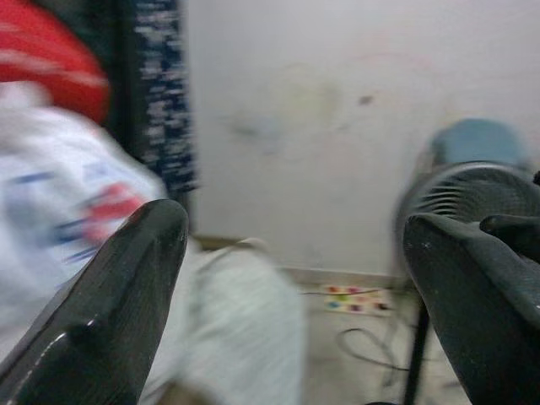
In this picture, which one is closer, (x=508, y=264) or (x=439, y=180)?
(x=508, y=264)

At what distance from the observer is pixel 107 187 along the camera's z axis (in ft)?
1.085

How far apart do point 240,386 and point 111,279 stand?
25.1cm

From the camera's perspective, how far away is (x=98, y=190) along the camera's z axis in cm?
31.5

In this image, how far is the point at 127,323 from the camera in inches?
2.48

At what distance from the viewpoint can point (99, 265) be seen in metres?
0.065

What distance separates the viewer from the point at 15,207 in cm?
25.0

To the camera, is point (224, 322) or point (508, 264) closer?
point (508, 264)

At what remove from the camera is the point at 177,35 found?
1103 millimetres

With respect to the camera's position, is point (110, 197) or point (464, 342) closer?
point (464, 342)

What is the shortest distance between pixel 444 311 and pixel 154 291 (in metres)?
0.068

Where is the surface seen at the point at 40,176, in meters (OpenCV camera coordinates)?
(-0.182, -0.019, 0.266)

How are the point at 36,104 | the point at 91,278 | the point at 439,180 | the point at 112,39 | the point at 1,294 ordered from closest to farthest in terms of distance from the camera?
the point at 91,278, the point at 1,294, the point at 36,104, the point at 439,180, the point at 112,39

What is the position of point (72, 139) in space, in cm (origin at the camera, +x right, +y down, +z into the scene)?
(-21.3, -6.5, 36.2)

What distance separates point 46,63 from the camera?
14.51 inches

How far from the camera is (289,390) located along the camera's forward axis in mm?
321

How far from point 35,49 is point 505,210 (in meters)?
0.696

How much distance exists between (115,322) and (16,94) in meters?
0.375

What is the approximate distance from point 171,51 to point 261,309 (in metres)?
0.985

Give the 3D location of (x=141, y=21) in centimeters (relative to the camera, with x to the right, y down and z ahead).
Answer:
(-34.3, -46.7, 89.0)

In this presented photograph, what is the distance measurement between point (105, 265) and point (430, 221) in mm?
78

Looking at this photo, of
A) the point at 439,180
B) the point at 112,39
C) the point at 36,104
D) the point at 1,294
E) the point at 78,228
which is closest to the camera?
the point at 1,294

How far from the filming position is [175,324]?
25.7 cm
